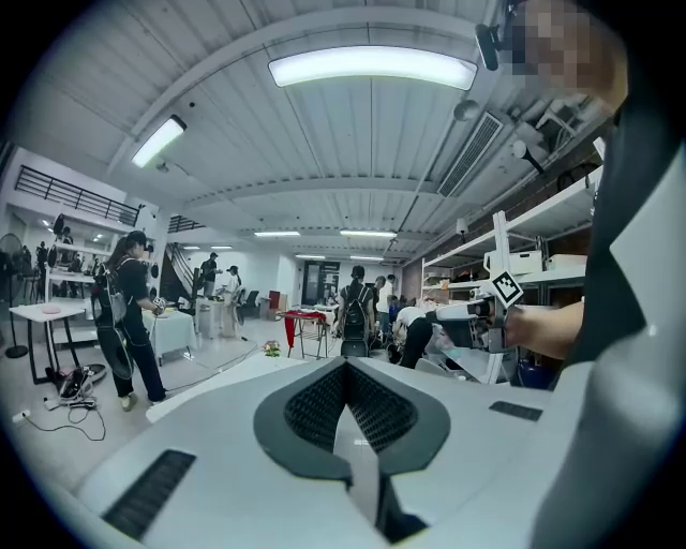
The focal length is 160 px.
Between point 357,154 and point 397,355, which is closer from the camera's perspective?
point 357,154

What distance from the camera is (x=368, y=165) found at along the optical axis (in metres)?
1.974

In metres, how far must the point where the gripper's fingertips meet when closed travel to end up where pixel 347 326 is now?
1.977

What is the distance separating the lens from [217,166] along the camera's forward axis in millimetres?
1843

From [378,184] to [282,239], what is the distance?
3.590 m

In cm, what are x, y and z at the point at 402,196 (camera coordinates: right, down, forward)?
(105.7, -142.3, 260.7)

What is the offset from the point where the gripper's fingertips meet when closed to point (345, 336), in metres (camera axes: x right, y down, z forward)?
(0.029, 0.708, 1.892)

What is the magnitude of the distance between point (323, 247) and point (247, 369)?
14.867 ft

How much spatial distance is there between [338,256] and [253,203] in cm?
282.2

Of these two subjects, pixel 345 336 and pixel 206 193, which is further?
pixel 206 193

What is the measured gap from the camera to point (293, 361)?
955 mm

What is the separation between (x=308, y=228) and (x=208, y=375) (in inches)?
159.91

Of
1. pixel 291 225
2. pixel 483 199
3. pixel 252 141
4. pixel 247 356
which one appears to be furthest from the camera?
pixel 291 225

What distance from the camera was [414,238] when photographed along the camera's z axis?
4182mm

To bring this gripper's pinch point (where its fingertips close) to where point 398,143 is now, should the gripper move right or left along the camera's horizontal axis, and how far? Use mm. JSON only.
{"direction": "right", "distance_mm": 636}

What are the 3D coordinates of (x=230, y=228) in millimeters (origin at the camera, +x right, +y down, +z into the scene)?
(-3564, -1532, 4464)

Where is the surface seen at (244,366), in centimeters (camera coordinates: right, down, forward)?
(-56.5, 51.7, 78.4)

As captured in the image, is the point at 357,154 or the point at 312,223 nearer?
the point at 357,154

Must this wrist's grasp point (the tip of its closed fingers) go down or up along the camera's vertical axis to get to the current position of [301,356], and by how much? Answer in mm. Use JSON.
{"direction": "down", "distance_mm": 1395}

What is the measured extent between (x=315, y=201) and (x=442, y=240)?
120.73 inches

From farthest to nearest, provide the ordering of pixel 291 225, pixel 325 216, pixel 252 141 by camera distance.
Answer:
pixel 291 225
pixel 325 216
pixel 252 141

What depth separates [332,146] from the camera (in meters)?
1.665

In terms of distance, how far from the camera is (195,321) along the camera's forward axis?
9.288ft

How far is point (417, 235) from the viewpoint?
4.163 meters

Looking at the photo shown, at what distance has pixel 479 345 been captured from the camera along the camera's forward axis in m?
0.271

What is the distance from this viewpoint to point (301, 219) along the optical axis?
393.2 centimetres

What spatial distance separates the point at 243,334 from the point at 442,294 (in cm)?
467.5
